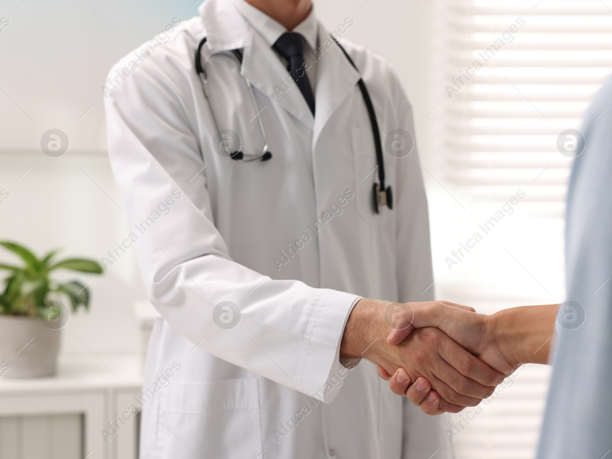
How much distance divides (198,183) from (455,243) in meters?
1.16

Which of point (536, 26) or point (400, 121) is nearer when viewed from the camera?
point (400, 121)

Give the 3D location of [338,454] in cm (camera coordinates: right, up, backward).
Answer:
(6, -40, -98)

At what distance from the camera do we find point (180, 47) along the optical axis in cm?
107

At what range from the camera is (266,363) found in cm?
87

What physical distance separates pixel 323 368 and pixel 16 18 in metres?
1.67

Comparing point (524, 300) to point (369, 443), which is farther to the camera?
point (524, 300)

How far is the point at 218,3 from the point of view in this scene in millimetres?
1139

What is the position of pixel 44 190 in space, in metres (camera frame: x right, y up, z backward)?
(-0.91, 0.14, -1.95)

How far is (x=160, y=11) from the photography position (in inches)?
75.7

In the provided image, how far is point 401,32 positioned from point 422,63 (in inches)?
5.2

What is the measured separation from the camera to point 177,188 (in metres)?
0.92

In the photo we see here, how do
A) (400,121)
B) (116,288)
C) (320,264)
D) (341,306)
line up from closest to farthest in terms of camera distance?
(341,306) → (320,264) → (400,121) → (116,288)

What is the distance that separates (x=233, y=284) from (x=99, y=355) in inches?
51.4

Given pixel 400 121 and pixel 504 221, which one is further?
pixel 504 221

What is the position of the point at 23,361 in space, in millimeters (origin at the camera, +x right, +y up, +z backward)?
(-831, -388, -1652)

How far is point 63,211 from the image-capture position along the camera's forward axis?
6.44 feet

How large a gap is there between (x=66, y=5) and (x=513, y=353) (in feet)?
5.77

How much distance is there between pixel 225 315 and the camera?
2.88 ft

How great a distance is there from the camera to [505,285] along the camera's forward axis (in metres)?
1.79

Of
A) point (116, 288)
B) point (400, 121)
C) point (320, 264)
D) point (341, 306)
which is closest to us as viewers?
point (341, 306)

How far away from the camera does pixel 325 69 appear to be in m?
1.14

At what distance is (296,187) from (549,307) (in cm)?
48
